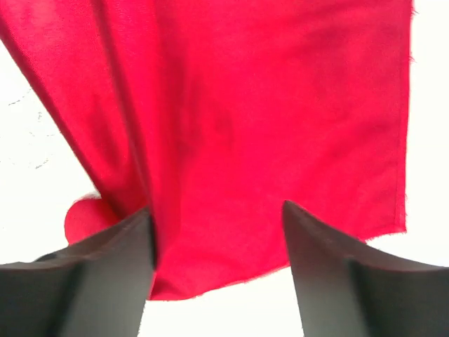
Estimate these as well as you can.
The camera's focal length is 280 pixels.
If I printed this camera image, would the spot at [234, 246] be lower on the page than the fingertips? yes
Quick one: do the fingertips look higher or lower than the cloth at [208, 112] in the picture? lower
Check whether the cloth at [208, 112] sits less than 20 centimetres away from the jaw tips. yes
